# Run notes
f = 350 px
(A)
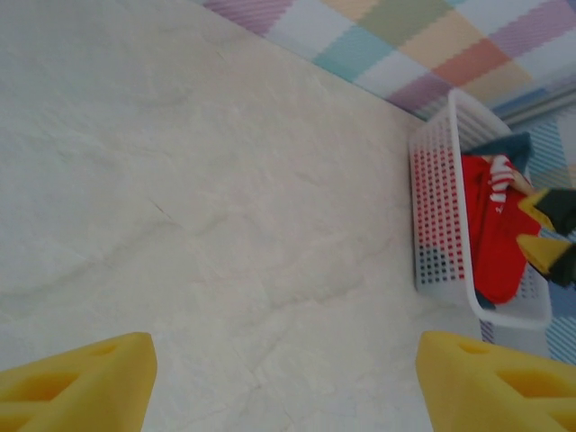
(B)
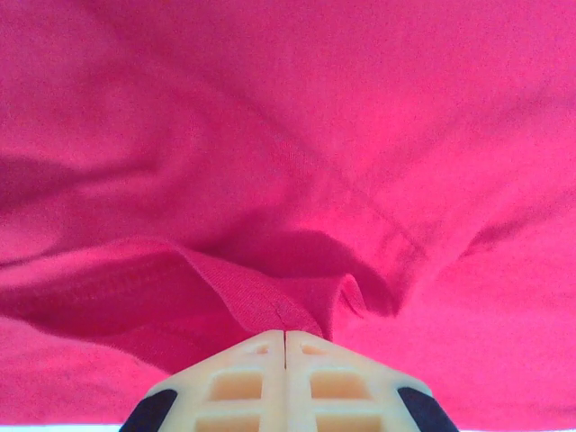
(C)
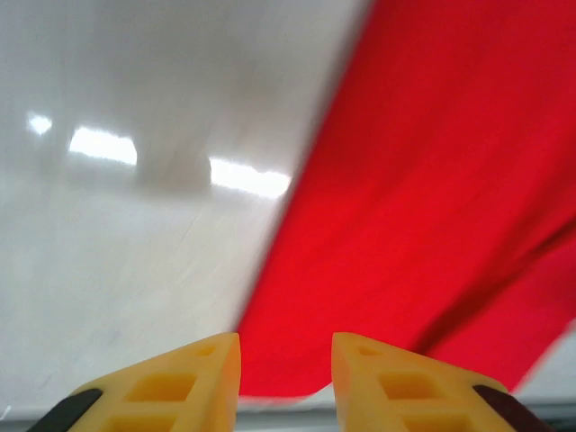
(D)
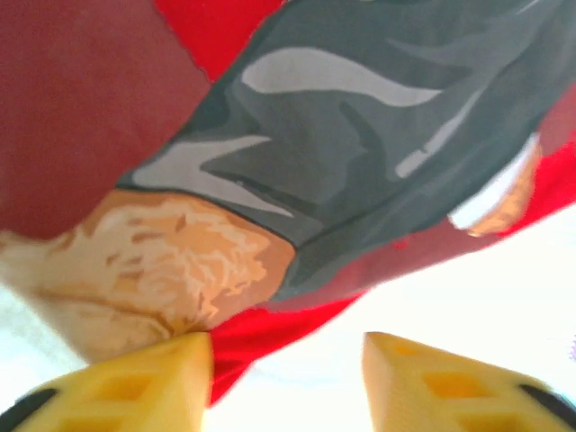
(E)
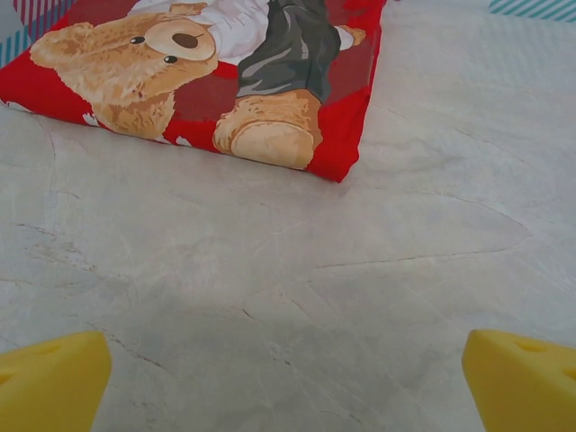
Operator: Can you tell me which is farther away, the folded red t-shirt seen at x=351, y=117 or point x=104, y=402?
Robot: The folded red t-shirt seen at x=351, y=117 is further.
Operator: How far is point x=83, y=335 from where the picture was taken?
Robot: That's 3.4 inches.
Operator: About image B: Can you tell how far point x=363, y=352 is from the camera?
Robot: I'd say 6.4 inches.
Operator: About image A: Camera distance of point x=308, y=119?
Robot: It's roughly 18.9 inches from the lens.
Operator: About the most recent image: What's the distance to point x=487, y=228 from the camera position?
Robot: Somewhere near 7.4 inches.
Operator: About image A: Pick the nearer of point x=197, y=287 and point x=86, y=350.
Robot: Point x=86, y=350 is the nearer one.
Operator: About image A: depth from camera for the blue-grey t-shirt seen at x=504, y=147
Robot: It's 25.1 inches away.
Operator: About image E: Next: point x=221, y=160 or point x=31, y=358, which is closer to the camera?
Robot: It's point x=31, y=358.
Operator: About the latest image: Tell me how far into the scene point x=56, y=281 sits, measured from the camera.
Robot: Maybe 6.3 inches.
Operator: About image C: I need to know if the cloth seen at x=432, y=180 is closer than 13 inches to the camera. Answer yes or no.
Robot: Yes.
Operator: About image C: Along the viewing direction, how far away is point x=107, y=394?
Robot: Looks like 2.4 inches.
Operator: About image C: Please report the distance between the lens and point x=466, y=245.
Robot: The depth is 6.5 inches.
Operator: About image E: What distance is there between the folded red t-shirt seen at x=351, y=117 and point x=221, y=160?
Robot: I get 3.2 inches.
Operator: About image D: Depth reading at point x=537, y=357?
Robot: Close to 12.9 inches.
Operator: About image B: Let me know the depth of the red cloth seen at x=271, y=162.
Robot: The depth is 4.7 inches.
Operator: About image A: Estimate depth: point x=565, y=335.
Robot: Roughly 23.5 inches.
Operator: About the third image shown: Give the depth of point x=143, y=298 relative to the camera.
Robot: Roughly 5.4 inches.
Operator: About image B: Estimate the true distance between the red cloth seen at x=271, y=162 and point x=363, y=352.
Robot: I get 4.0 inches.
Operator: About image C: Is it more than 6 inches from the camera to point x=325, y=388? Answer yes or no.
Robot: Yes.
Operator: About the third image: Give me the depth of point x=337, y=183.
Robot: Depth: 5.0 inches.
